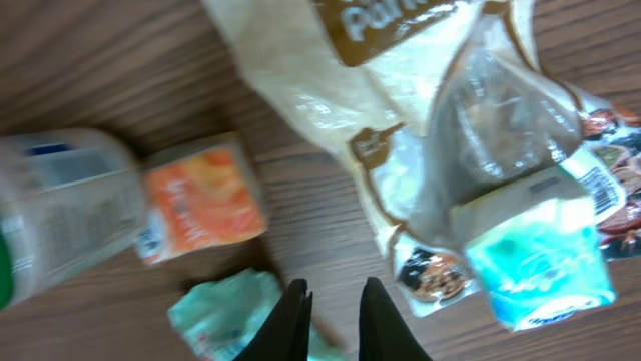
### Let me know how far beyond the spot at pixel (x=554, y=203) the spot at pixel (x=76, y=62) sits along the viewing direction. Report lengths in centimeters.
~3.1cm

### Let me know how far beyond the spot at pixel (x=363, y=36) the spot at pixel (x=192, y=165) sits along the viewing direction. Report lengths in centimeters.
~2.9cm

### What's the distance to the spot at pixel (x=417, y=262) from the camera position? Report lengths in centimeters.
~19.8cm

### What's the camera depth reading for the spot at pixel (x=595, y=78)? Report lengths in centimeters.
~17.2cm

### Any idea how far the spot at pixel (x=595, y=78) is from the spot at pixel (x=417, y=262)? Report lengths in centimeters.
~13.9cm

